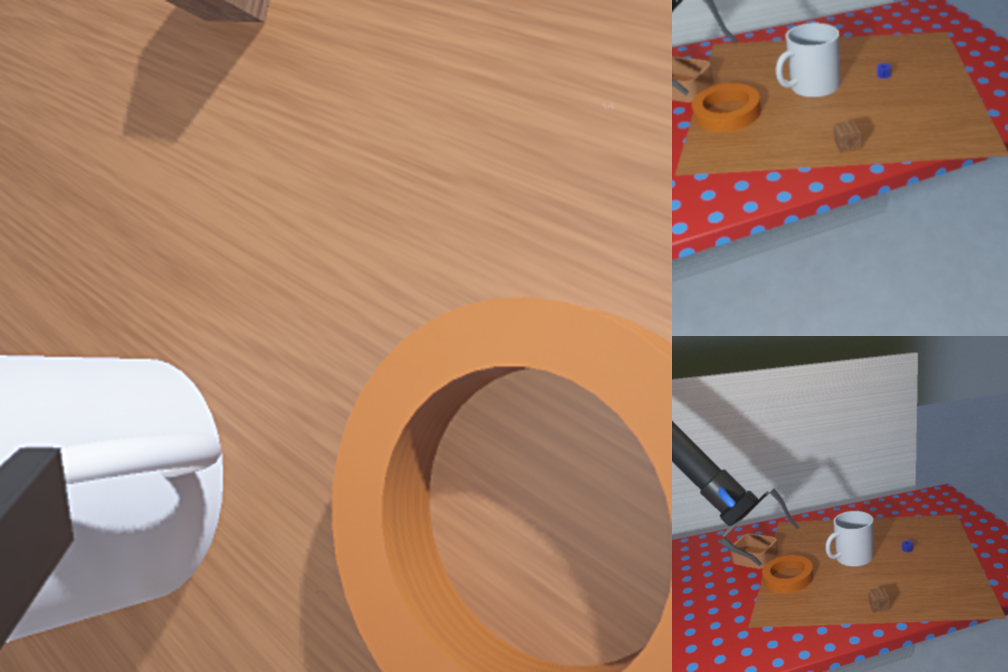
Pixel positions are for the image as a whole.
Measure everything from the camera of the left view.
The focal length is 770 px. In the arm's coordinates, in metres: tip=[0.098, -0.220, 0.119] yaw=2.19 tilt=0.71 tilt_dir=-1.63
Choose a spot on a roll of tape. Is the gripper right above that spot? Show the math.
Roll of tape: at (406, 551)
Spot straight below the gripper: (610, 444)
Offset right in the image: about -0.053 m
Offset up in the image: about -0.029 m
Image right, in the arm's axes = (cos(yaw), sin(yaw)) = (cos(2.19), sin(2.19)) = (-0.580, 0.814)
Image up, in the arm's axes = (-sin(yaw), cos(yaw)) = (-0.814, -0.580)
Move = offset right * image right + offset up * image up = -0.053 * (-0.580, 0.814) + (-0.029) * (-0.814, -0.580) = (0.054, -0.026) m
Target = tip + move = (0.098, -0.220) + (0.054, -0.026) = (0.152, -0.246) m
Distance to move = sqrt(0.054^2 + (-0.026)^2) = 0.060 m
Lined up (within 0.02 m)? 0.060 >= 0.02, so no
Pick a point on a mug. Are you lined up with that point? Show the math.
Mug: at (2, 415)
Spot straight below the gripper: (610, 444)
Offset right in the image: about -0.148 m
Offset up in the image: about 0.008 m
Image right, in the arm's axes = (cos(yaw), sin(yaw)) = (cos(2.19), sin(2.19)) = (-0.580, 0.814)
Image up, in the arm's axes = (-sin(yaw), cos(yaw)) = (-0.814, -0.580)
Move = offset right * image right + offset up * image up = -0.148 * (-0.580, 0.814) + 0.008 * (-0.814, -0.580) = (0.079, -0.125) m
Target = tip + move = (0.098, -0.220) + (0.079, -0.125) = (0.177, -0.345) m
Distance to move = sqrt(0.079^2 + (-0.125)^2) = 0.148 m
Lined up (within 0.02 m)? 0.148 >= 0.02, so no
